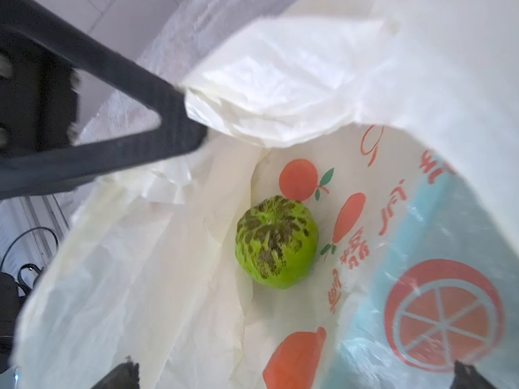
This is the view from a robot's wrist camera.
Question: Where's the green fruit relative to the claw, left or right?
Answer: From what I can see, left.

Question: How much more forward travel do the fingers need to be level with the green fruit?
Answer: I'd say 4.8 in.

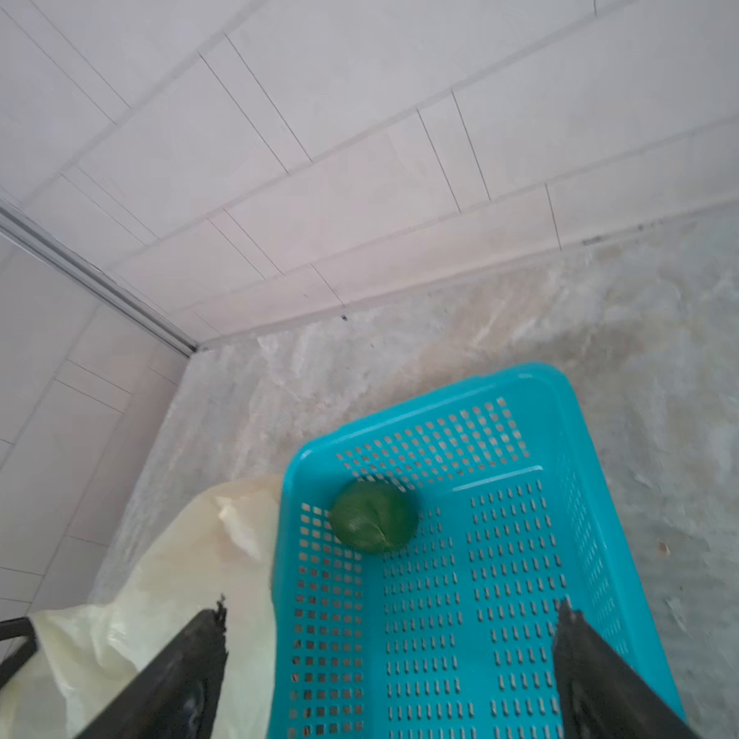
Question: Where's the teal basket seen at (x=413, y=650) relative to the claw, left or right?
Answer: From what I can see, right.

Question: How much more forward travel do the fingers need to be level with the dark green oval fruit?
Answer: I'd say 8.7 in.

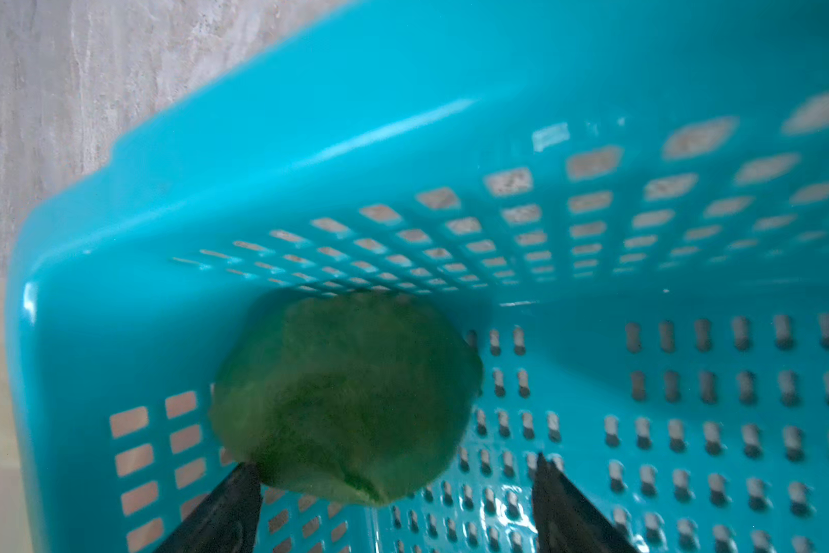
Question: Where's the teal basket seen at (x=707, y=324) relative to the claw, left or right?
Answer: From what I can see, right.

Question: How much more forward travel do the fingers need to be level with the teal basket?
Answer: I'd say 1.1 in.

